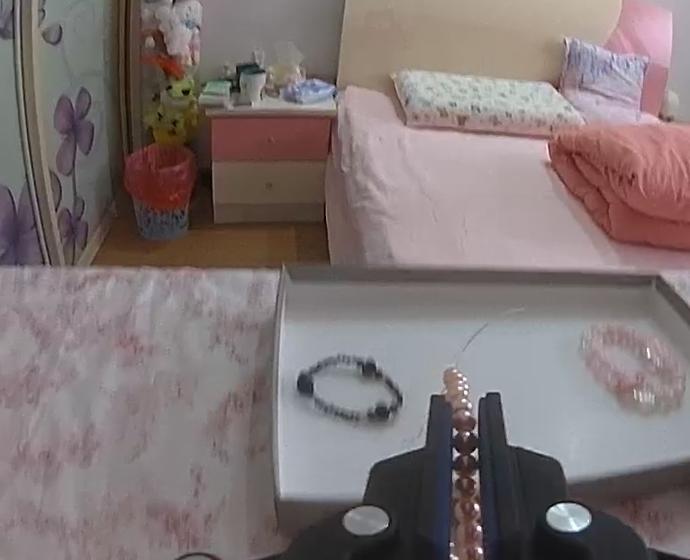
Tell me: the spot at <579, 377> or the spot at <568, 49>, which is nearer the camera?
Answer: the spot at <579, 377>
Compute the depth of the spot at <650, 386> in camera coordinates. Give it in metres. Roughly is fine.
Answer: about 0.35 meters
Is the camera closer to the spot at <452, 143> than to the spot at <675, 524>? Yes or no?
Answer: no
Using depth, how far is the spot at <452, 143> from the spot at <568, 49> (metres)? Roughly is fine.
Answer: about 0.84 meters
Depth of the spot at <24, 269> from the viewer (metres)? Roughly is fine.
Answer: about 0.45 meters
Give me the range from the camera to the spot at <651, 318>. Give it in metres. Roughly is fine.
Answer: about 0.43 meters
How far are the spot at <24, 269> and the spot at <651, 318> from each other (metres)? Roughly is fine.
Answer: about 0.57 meters
Taking depth into account, what's the distance between the spot at <650, 386> and the spot at <579, 377> (metres)? Roughly is fine.
Answer: about 0.05 meters
